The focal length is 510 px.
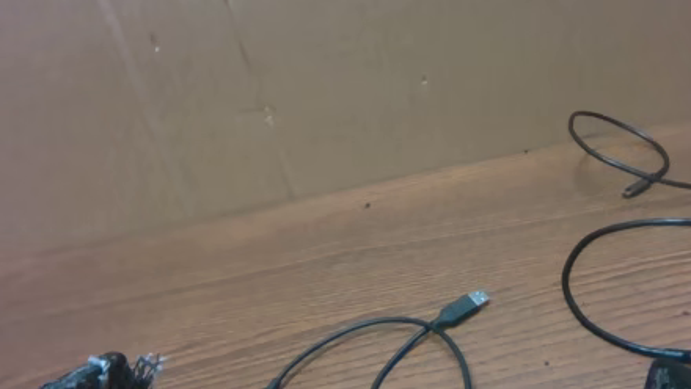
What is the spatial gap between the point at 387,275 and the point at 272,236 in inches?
7.17

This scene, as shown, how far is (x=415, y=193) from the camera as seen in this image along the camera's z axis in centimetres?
58.0

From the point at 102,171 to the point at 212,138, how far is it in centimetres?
15.7

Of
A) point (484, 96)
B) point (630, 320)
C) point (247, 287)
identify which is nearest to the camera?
point (630, 320)

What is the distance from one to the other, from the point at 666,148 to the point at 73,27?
2.203 ft

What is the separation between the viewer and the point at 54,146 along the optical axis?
678mm

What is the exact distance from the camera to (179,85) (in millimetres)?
622

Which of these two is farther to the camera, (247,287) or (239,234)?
(239,234)

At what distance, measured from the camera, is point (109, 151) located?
671 mm

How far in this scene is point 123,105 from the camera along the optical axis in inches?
25.29

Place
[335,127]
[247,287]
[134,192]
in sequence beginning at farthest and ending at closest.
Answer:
[134,192]
[335,127]
[247,287]

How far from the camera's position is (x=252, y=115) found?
62.5 centimetres

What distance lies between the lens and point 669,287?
0.33m

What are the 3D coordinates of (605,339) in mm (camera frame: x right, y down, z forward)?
(168, 94, 312)

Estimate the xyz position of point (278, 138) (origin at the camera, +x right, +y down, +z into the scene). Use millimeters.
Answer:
(-79, -68, 633)

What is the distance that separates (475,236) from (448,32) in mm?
235

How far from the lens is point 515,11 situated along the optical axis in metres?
0.53

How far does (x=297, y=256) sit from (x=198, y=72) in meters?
0.25

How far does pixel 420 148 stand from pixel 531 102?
0.462 feet

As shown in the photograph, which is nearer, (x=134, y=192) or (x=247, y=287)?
(x=247, y=287)

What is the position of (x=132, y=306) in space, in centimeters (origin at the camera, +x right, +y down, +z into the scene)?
(-21.2, 11.3, 53.5)

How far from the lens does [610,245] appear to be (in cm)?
39.5

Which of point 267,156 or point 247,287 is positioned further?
point 267,156
